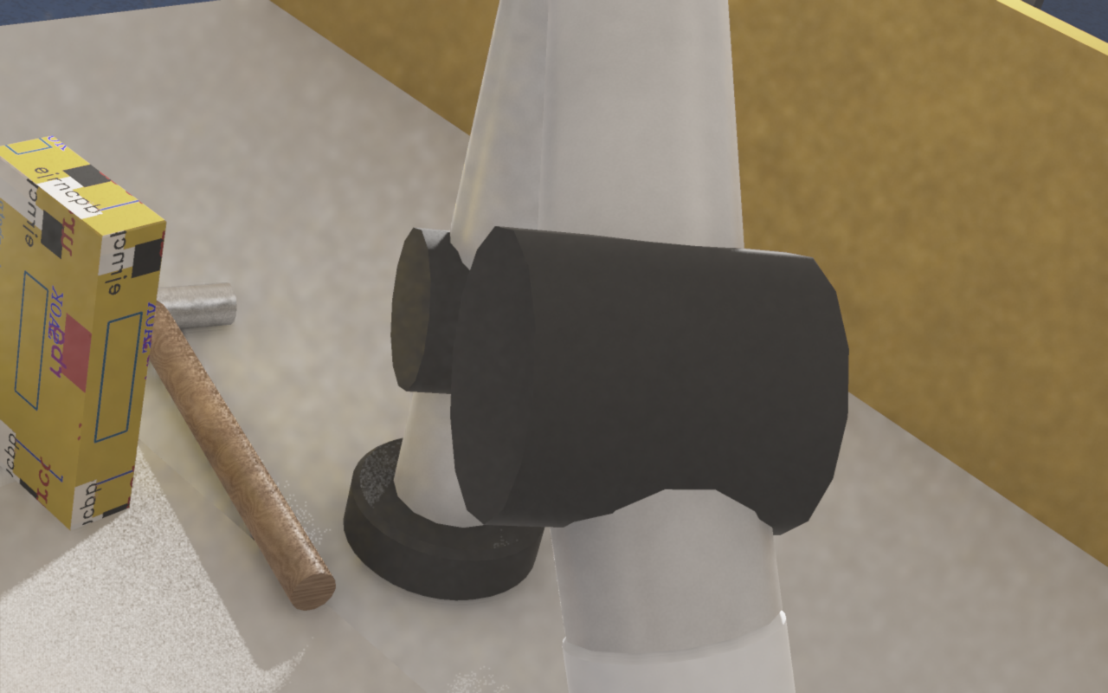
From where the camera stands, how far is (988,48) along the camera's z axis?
1.082 m

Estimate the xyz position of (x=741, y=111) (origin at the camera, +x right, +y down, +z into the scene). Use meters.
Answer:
(0.132, -0.165, 1.229)

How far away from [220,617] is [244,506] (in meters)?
0.073

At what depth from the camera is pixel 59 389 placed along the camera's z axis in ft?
2.893

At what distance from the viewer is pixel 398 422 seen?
1064mm

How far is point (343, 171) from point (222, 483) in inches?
16.58

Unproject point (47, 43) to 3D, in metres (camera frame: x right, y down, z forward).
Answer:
(-0.404, -0.241, 1.394)

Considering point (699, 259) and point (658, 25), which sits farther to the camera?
point (658, 25)

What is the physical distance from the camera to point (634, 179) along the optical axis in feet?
1.690

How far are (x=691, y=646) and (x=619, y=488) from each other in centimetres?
4.9

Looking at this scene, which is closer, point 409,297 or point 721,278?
point 721,278

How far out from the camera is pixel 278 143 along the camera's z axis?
134.0 centimetres

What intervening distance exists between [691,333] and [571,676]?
0.109 metres

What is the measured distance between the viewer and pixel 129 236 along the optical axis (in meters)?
0.834

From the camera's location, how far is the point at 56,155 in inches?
34.48

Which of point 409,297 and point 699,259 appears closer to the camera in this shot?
point 699,259

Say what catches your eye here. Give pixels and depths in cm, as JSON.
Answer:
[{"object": "hammer", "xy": [232, 442], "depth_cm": 96.6}]

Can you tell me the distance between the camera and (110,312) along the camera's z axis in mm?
850
